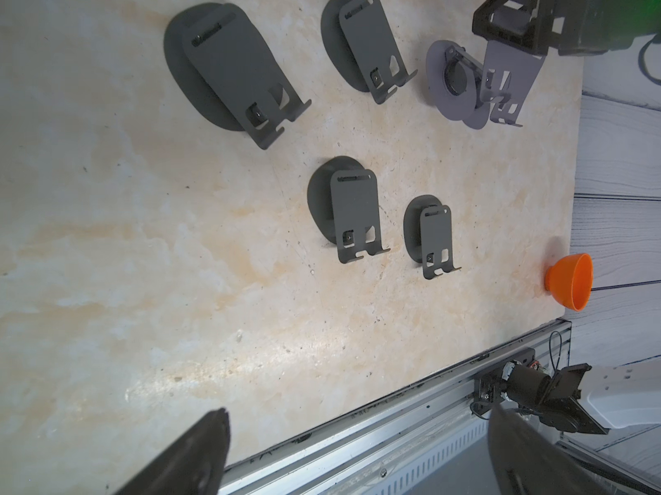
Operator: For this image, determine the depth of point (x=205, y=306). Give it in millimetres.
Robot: 234 millimetres
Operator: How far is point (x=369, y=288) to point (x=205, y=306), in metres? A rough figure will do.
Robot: 0.17 metres
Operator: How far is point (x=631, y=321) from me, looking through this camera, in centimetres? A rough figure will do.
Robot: 54 centimetres
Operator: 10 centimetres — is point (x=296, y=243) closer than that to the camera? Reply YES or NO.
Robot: NO
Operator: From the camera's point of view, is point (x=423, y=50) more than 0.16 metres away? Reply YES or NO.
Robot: YES
